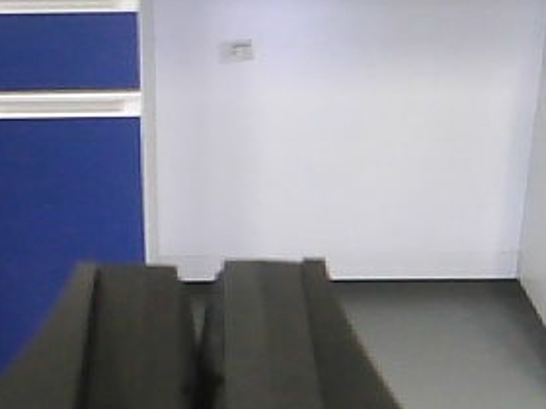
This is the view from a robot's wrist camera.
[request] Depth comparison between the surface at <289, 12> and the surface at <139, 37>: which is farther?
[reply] surface at <289, 12>
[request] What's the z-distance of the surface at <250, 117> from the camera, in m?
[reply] 1.66
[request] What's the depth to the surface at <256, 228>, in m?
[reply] 1.76
